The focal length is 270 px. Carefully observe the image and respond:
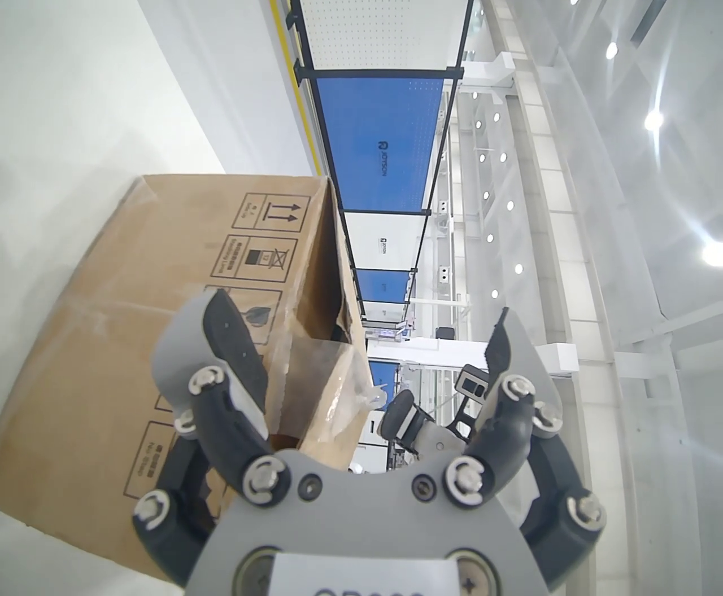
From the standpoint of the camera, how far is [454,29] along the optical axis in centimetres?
156.2

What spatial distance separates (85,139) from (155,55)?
10.6cm

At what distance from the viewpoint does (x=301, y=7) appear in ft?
5.036

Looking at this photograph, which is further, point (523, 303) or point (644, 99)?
point (523, 303)

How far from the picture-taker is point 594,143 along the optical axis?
549.6 cm

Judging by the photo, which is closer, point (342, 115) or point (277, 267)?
point (277, 267)

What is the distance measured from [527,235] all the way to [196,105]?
760.6 centimetres

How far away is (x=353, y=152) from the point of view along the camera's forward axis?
2.486 meters

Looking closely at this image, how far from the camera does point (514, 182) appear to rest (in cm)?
719.5

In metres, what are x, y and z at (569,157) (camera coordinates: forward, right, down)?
(6.184, 4.834, -3.390)

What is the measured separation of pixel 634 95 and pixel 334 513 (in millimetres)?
7710

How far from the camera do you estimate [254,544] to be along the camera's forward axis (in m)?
0.053

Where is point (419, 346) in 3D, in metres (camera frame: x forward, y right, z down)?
(6.764, 1.315, 1.205)

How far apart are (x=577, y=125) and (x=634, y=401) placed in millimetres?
6040

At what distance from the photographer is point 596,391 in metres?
5.270

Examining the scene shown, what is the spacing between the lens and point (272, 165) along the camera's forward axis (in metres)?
1.657

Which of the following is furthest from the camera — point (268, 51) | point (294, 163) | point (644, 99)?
point (644, 99)

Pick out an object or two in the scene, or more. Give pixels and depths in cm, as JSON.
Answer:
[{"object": "printed side wall", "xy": [140, 338], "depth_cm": 13.8}]
